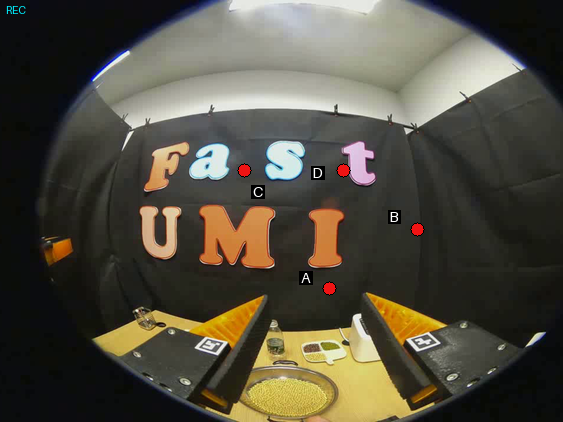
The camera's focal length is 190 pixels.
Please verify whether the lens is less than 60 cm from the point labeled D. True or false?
False
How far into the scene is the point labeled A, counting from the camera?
Relative to the camera, the point labeled A sits at a depth of 76 cm.
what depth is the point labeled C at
The camera depth at the point labeled C is 85 cm.
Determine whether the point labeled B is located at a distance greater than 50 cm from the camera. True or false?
True
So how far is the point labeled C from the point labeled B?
Between the point labeled C and the point labeled B, the distance is 93 cm.
